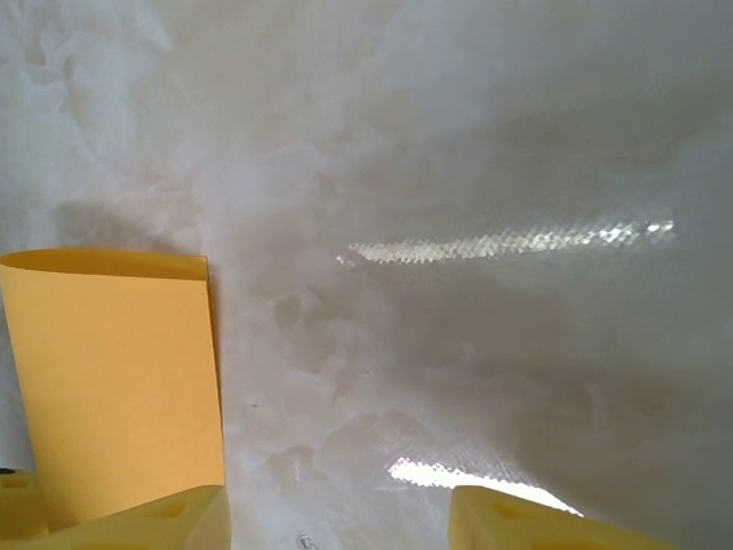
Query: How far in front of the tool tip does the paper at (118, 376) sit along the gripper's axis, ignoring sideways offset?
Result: 7.1 cm
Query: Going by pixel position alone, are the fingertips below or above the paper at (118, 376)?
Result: Below
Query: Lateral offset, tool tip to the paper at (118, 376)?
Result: Left: 7.1 cm
